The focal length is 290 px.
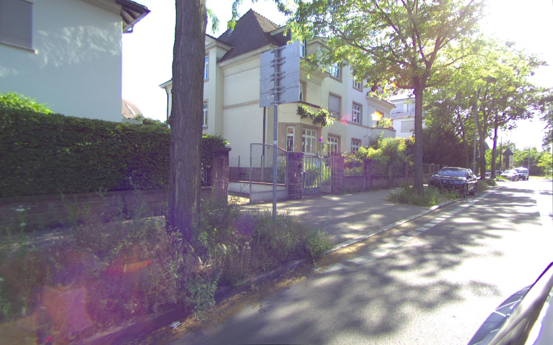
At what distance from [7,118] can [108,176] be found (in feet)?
6.23

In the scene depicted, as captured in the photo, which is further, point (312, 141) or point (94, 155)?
point (312, 141)

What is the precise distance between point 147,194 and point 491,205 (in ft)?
45.4

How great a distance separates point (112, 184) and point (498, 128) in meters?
47.9

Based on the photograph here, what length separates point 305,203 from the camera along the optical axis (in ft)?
33.1

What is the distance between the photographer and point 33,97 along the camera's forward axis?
29.9 ft

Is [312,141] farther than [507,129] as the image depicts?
No

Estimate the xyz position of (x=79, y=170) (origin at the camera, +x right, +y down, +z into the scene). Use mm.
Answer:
(-3936, 27, 5819)

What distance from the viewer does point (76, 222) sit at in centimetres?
581

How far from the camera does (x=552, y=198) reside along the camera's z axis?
47.9ft

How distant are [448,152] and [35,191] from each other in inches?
1410

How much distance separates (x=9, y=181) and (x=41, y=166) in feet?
1.68

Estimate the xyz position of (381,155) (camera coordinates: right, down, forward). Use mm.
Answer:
(6919, -818, 18134)

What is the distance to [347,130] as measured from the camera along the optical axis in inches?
970

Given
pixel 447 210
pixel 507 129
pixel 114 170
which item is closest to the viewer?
pixel 114 170

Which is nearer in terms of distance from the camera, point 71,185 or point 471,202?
point 71,185

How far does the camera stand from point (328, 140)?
22.4 m

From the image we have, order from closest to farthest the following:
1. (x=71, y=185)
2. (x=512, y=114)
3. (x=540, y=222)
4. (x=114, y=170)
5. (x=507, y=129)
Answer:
(x=71, y=185)
(x=114, y=170)
(x=540, y=222)
(x=512, y=114)
(x=507, y=129)

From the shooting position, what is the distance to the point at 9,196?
5.04 meters

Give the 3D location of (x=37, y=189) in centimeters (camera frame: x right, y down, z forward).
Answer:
(-447, 37, 542)

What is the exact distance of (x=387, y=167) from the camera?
1855 cm

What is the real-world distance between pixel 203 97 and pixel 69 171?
11.5ft

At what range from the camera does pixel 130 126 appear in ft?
21.8
